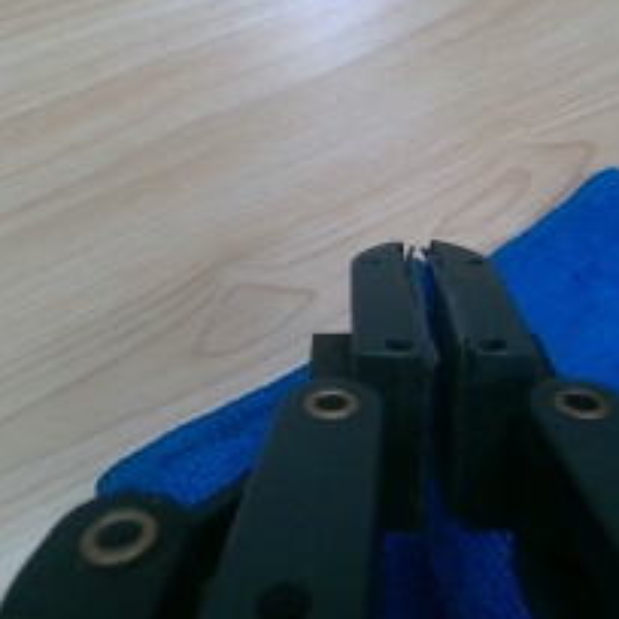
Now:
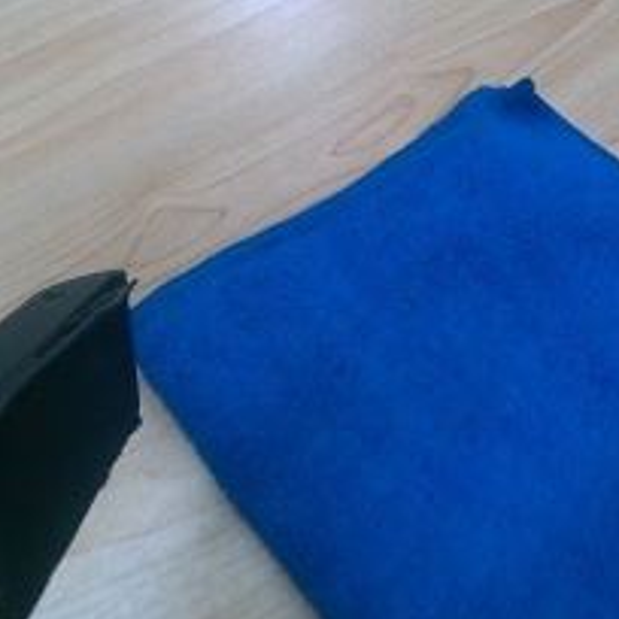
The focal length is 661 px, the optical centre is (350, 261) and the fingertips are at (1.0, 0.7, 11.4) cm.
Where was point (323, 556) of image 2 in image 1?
out of view
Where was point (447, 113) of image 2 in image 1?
[570, 196]
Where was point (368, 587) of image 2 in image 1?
out of view
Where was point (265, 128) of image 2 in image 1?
[361, 196]
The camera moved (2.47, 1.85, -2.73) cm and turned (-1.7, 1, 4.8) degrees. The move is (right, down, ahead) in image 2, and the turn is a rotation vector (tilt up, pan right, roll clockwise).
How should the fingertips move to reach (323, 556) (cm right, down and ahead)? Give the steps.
Same point in image 1: out of view, so can't triangulate
Depth ≈ 14.5 cm
Right of the camera = (x - centre x) × depth / focal length = (323 - 350) × 14.5 / 661 = -0.6 cm
Down from the camera = (y - centre y) × depth / focal length = (556 - 261) × 14.5 / 661 = 6.5 cm
From the fingertips = (right, down, depth) - fingertips = (-0.6, 6.5, 14.5) - (1.0, 0.7, 11.4) = (-1.6, 5.8, 3.1) cm
Between the fingers? no
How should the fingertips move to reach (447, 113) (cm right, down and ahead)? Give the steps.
Same point in image 1: (570, 196)
Lens distortion: small
Without the rotation = (570, 196) rotated by (1.7, -1, -4.8) degrees = (551, 159)
Shift in x = 551 - 447 = 104 px
Pixels from centre = 551 - 350 = 201 px
Depth = (focal length × move right - pixels from centre × move ahead) / shift = (661 × 2.47 - 201 × (-2.73)) / 104 = (1632.67 - (-548.73)) / 104 = 2181.4 / 104 = 21.0 cm
Right of the camera = (x - centre x) × depth / focal length = (447 - 350) × 21.0 / 661 = 3.1 cm
Down from the camera = (y - centre y) × depth / focal length = (113 - 261) × 21.0 / 661 = -4.7 cm
From the fingertips = (right, down, depth) - fingertips = (3.1, -4.7, 21.0) - (1.0, 0.7, 11.4) = (2.1, -5.4, 9.6) cm
Between the fingers? no
